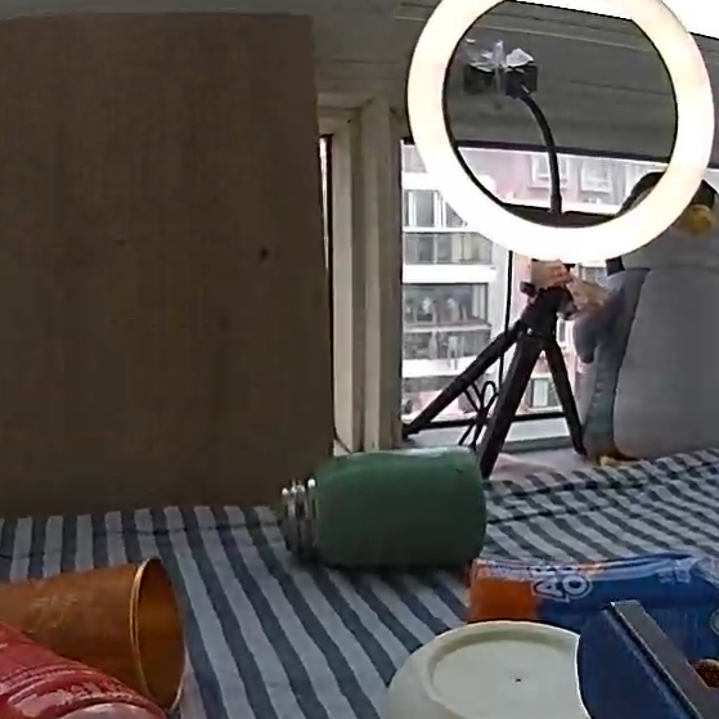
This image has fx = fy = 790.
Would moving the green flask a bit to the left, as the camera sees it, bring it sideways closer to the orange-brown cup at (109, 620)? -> Yes.
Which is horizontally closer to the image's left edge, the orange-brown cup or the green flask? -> The orange-brown cup.
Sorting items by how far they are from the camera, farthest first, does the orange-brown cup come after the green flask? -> Yes.
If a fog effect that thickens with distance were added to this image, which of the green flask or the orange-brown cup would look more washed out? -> The green flask.
